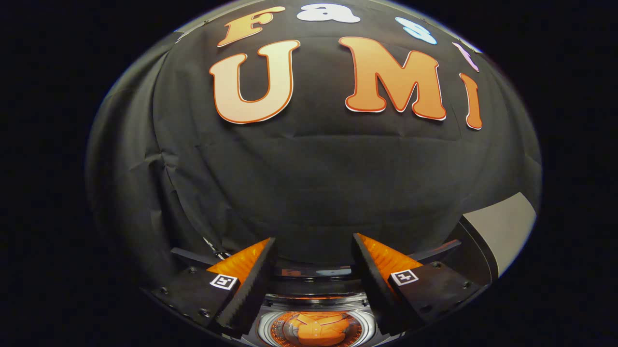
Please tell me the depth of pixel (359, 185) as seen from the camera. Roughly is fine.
50 cm
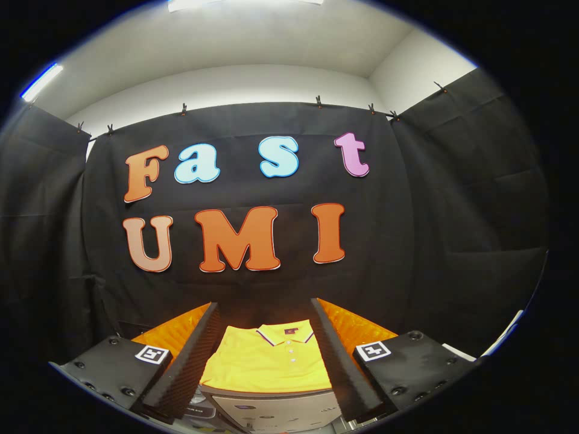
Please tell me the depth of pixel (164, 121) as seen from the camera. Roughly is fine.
83 cm
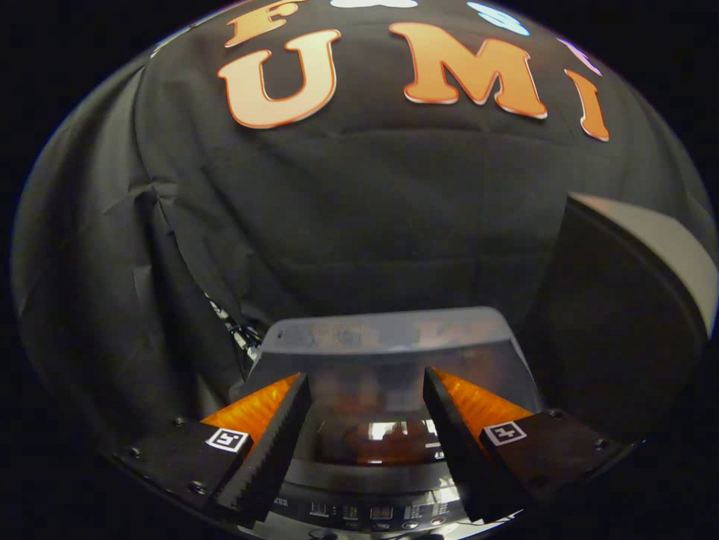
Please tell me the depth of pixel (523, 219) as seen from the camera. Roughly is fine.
53 cm
